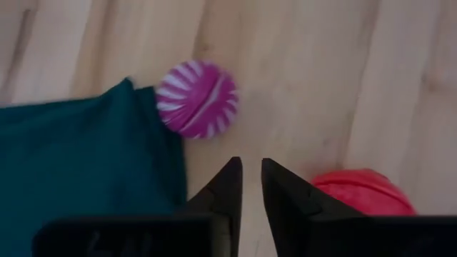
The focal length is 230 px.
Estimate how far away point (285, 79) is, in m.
0.190
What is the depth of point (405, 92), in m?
0.189
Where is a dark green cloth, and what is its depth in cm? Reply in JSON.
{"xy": [93, 158], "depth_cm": 17.3}
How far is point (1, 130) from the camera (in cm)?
17.5
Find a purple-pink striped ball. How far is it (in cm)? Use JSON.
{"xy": [197, 98], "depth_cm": 14.6}
